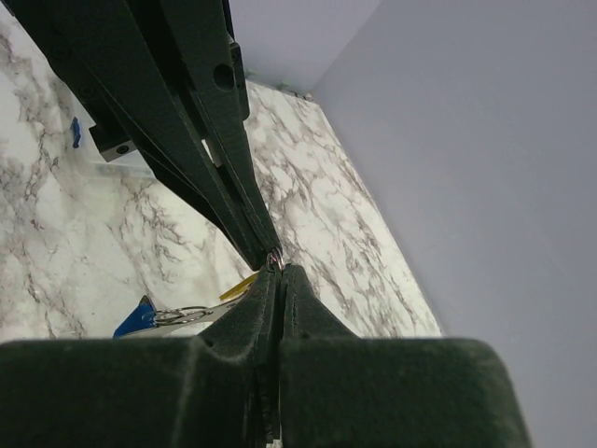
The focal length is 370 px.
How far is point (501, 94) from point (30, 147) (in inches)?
27.93

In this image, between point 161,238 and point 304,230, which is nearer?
point 161,238

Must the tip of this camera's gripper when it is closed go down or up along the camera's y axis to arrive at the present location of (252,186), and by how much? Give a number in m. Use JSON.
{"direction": "up", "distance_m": 0.036}

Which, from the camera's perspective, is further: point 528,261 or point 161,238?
point 528,261

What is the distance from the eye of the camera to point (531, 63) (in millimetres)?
603

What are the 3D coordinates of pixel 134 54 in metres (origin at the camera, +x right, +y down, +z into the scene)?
(-0.053, -0.054, 0.114)

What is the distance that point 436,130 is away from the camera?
2.379 feet

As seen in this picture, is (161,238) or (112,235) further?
(161,238)

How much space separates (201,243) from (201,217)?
0.043 meters

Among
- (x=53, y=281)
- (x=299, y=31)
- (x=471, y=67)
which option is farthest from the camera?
(x=299, y=31)

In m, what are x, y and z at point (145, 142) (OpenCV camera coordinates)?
(-0.067, -0.036, 0.157)

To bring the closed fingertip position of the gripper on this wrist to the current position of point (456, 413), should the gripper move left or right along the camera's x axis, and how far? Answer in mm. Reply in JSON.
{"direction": "right", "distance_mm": 18}

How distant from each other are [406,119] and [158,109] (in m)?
0.726

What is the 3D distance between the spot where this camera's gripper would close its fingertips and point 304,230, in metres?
0.467

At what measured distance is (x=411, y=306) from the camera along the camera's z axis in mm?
688

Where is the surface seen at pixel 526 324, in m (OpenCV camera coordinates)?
(0.383, 0.166, 0.615)

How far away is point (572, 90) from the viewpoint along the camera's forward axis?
563 millimetres

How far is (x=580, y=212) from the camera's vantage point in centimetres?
55.8

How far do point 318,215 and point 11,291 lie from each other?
1.496 ft

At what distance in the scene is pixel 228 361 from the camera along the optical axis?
0.041m

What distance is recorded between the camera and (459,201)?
69.5 centimetres

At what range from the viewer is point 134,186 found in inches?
18.02

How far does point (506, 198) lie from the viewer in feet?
2.079

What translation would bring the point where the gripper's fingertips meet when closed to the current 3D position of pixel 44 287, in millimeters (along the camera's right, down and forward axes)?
(-233, 38, 187)

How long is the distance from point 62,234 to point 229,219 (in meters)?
0.309

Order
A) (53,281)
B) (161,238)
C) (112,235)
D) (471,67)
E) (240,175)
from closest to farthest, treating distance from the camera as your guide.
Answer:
1. (240,175)
2. (53,281)
3. (112,235)
4. (161,238)
5. (471,67)

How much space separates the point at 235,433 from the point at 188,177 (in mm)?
104
